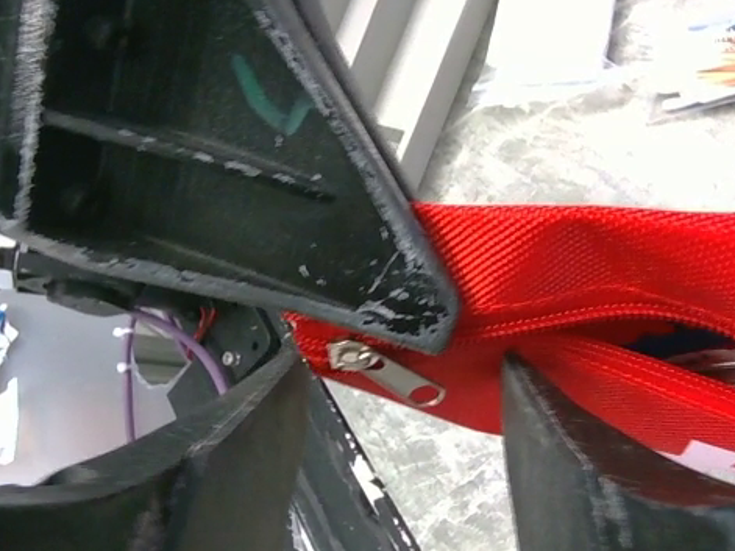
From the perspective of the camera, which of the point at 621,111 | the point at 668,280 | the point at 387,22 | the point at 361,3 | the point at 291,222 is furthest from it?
the point at 361,3

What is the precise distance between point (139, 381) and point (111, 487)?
1.591 feet

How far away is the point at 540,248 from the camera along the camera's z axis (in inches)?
4.15

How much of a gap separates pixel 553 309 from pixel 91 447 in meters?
0.532

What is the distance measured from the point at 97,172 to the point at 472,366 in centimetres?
8.4

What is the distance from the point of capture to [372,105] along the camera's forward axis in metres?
0.438

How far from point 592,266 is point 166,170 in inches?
3.18

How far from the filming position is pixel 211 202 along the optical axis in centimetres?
12.0

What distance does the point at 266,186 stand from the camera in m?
0.117

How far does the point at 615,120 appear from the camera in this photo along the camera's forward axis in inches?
12.93

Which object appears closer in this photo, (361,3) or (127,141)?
(127,141)

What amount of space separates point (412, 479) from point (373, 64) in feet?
0.901

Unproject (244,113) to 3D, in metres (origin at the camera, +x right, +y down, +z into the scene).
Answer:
(-0.022, -0.029, 0.115)

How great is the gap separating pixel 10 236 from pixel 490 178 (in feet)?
0.968

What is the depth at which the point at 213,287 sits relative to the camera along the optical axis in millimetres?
117

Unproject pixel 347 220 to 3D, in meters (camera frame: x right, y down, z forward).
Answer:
(-0.004, -0.010, 0.115)

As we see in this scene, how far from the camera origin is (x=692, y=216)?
8.9cm

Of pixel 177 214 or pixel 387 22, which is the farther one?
pixel 387 22

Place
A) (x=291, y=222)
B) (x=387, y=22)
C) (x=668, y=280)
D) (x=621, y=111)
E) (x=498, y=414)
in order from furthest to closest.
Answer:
(x=387, y=22)
(x=621, y=111)
(x=498, y=414)
(x=291, y=222)
(x=668, y=280)

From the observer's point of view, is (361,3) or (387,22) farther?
(361,3)

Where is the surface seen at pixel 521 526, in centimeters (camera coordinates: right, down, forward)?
(2.8, 4.5, 10.7)

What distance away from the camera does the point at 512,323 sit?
0.116 meters

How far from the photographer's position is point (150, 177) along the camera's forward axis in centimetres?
12.2
